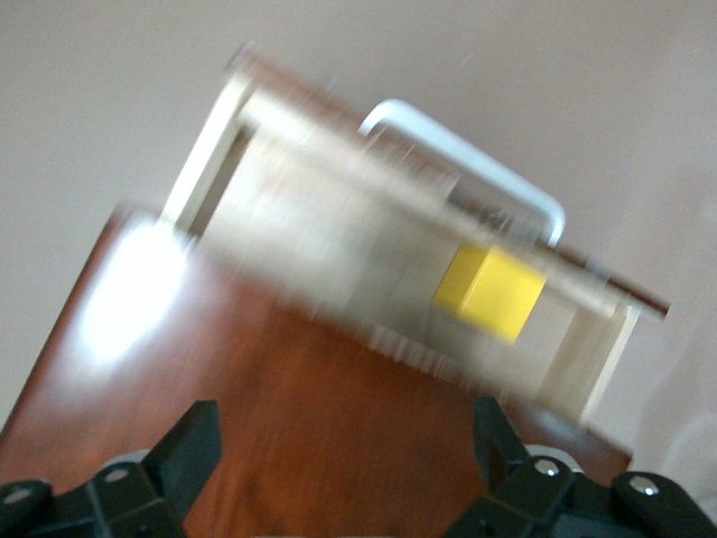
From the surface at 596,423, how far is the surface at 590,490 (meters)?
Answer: 0.502 m
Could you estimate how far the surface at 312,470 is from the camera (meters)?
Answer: 0.238 m
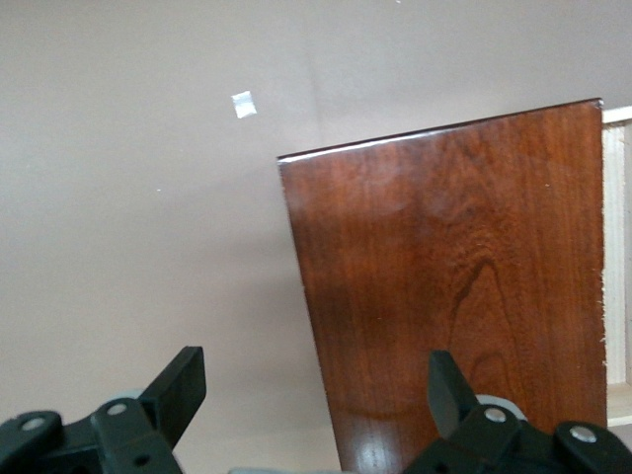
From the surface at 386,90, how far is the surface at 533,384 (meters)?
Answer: 0.369 m
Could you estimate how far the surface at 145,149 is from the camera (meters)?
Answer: 0.513 m
